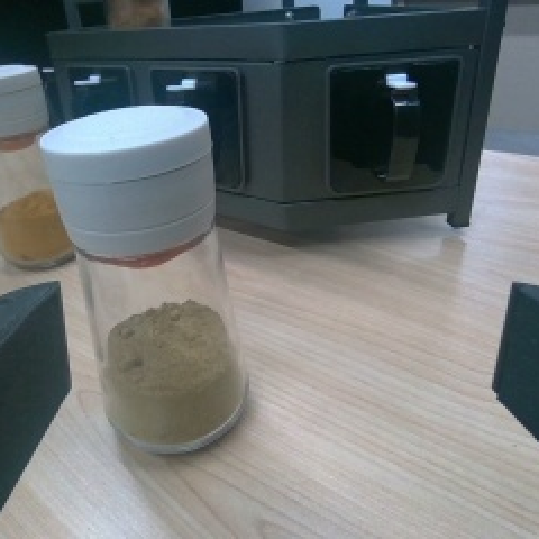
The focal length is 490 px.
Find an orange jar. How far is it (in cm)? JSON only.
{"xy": [10, 169], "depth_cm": 36.0}
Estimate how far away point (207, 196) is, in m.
0.182
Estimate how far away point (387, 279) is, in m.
0.347
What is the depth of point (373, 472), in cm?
21.3
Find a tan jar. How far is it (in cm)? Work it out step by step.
Location: (149, 279)
Opposite edges: (84, 297), (222, 263)
Apparent size = sqrt((222 - 84)**2 + (297 - 263)**2) = 142 px
True size ~ 5.7 cm
Distance = focal length * true size / apparent size = 490 * 5.7 / 142 = 19.7 cm
